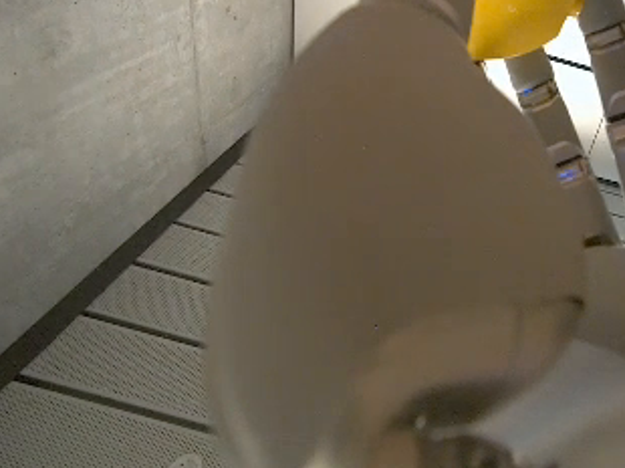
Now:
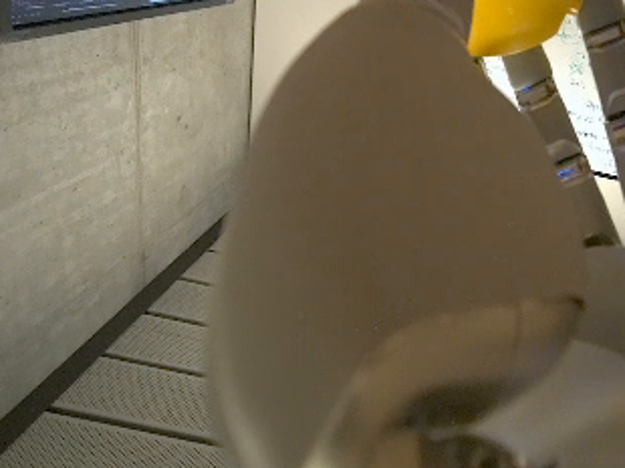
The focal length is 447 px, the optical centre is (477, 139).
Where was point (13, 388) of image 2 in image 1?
[103, 242]
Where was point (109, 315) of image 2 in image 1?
[177, 190]
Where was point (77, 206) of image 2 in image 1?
[143, 86]
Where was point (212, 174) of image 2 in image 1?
[260, 68]
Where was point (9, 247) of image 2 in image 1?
[88, 116]
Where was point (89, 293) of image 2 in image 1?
[159, 168]
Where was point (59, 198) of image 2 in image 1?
[127, 76]
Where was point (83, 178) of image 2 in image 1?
[147, 59]
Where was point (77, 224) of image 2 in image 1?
[144, 103]
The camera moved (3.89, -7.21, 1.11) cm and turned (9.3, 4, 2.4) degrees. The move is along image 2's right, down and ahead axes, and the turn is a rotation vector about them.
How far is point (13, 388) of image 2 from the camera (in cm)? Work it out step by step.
Match in image 1: (103, 242)
Lens distortion: small, but non-square pixels can throw off triangulation
Depth ≈ 130.3 cm
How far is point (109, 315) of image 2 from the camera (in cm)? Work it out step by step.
Match in image 1: (177, 190)
Lens distortion: small, but non-square pixels can throw off triangulation
Depth ≈ 165.0 cm
